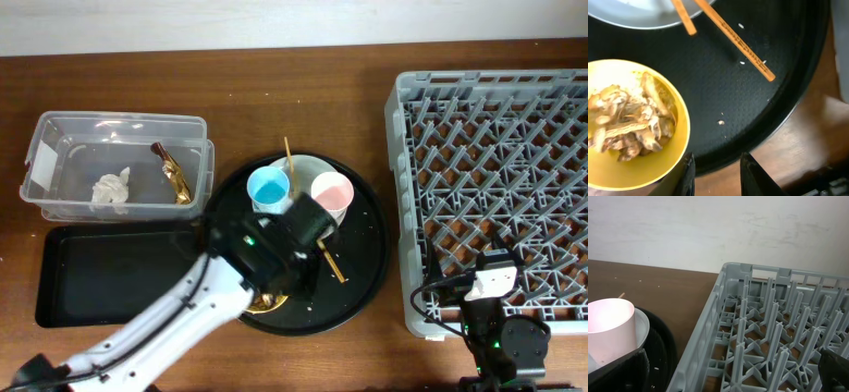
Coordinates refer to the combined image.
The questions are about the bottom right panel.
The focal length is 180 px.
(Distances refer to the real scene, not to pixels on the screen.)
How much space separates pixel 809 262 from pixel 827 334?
1.110 feet

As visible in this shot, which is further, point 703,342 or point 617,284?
point 617,284

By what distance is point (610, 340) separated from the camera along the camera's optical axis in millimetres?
245

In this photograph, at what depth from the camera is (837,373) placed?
0.246 feet

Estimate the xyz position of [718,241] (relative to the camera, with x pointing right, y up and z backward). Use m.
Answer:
(0.002, 0.173, -0.584)

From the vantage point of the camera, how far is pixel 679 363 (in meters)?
0.178

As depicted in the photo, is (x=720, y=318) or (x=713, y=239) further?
(x=713, y=239)

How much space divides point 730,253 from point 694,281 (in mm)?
155

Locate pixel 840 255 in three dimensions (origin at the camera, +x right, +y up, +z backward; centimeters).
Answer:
(40.0, 12.6, -54.6)

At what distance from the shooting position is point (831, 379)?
79 mm

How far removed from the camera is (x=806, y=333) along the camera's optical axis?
34.2cm

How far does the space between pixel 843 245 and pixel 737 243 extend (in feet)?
1.110

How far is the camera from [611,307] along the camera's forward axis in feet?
0.951

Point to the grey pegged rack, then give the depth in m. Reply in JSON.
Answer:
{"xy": [787, 273], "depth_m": 0.429}

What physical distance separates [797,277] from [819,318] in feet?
0.501

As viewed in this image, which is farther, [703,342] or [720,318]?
[720,318]

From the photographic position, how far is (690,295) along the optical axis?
0.497 metres

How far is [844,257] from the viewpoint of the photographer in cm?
54.8
